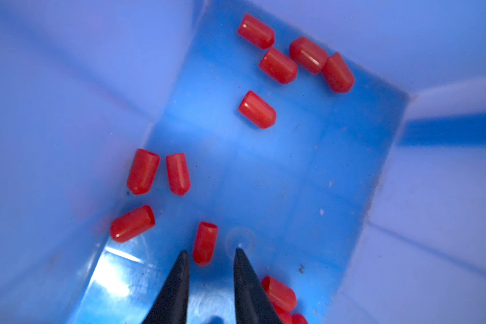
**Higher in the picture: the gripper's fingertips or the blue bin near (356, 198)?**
The blue bin near (356, 198)

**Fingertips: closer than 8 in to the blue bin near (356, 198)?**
Yes

